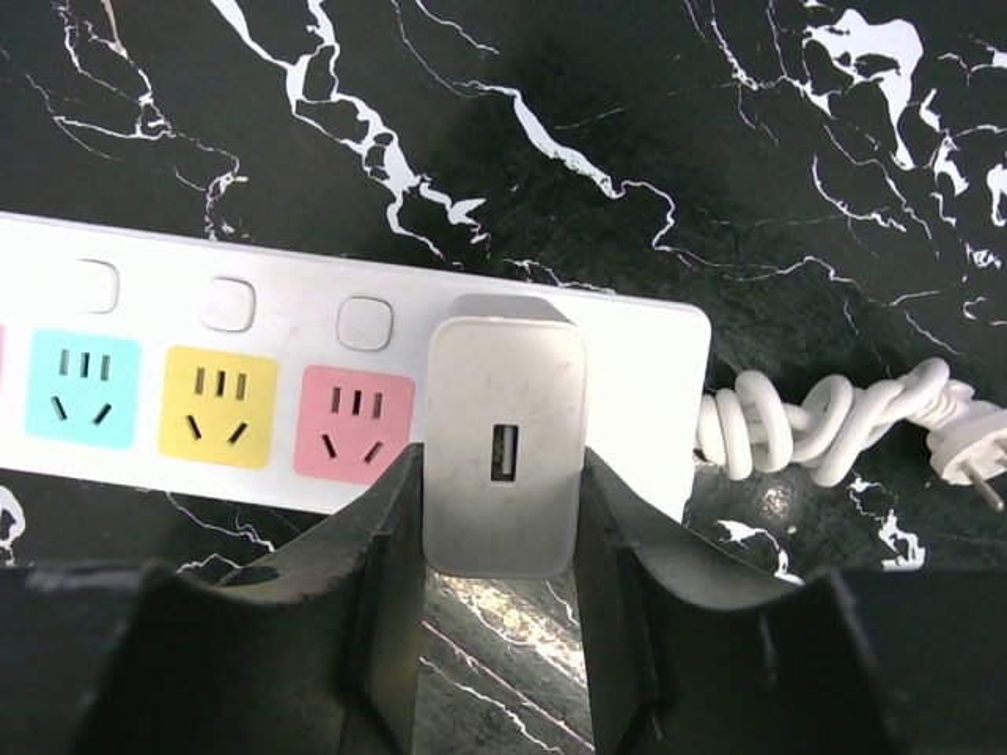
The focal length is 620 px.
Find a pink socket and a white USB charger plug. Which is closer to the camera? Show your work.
Pink socket: at (356, 419), depth ~ 18.2 cm
White USB charger plug: at (504, 441), depth ~ 12.1 cm
Depths: 12.1 < 18.2
Answer: white USB charger plug
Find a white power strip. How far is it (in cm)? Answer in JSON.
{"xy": [236, 315], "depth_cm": 17.9}
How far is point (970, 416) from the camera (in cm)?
19.3
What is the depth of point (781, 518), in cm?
21.6
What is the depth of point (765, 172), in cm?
20.9
